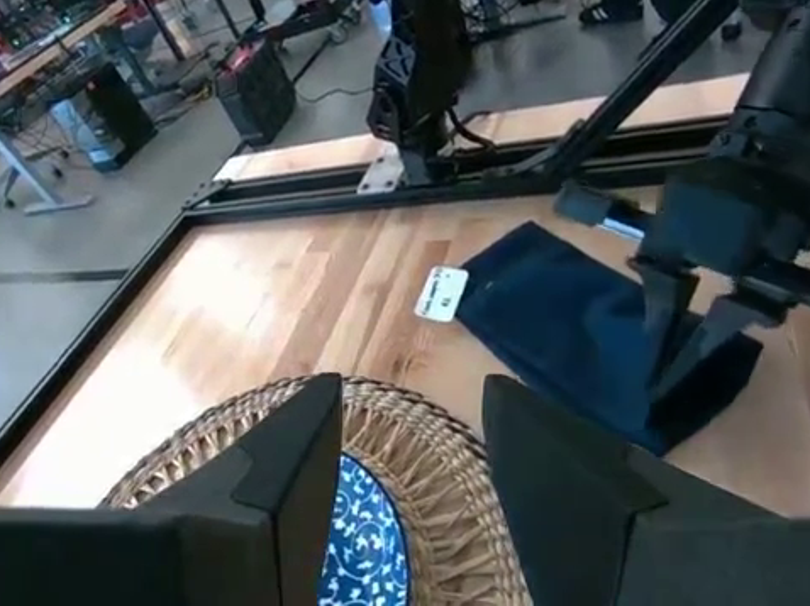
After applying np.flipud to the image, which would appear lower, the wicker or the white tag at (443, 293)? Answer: the white tag
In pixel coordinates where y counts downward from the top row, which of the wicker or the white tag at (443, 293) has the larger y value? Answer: the wicker
